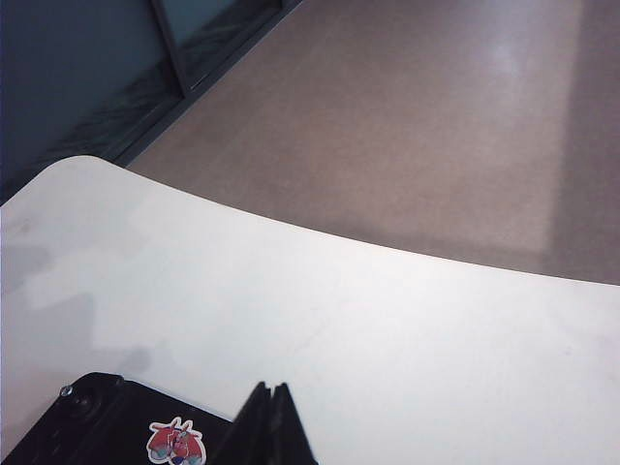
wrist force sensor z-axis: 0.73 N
Where along the depth axis is the spot at pixel (270, 38), counting from the camera? A rough figure will do. Use a full sentence. Relative to the camera, the spot at pixel (270, 38) sits at a depth of 237cm.
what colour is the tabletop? white
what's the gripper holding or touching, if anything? nothing that I can see
I'm trying to figure out if the red sticker @ (176, 442) or the spot at pixel (318, 287) is closer to the camera. Which? Use a full sentence. Between the red sticker @ (176, 442) and the spot at pixel (318, 287), the lens is nearest to the red sticker @ (176, 442).
Work out how much farther the spot at pixel (295, 328) lies from the camera than the spot at pixel (572, 423) does. A rough figure will do. Use a full sentence. Measured from the camera, the spot at pixel (295, 328) sits behind the spot at pixel (572, 423) by 7cm.
depth of the spot @ (107, 425)
A rough figure will do. Use a full sentence. The image puts the spot @ (107, 425) at a depth of 32cm.
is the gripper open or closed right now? can't tell from this view
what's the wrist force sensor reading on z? The wrist force sensor reads 0.73 N on the z-axis.
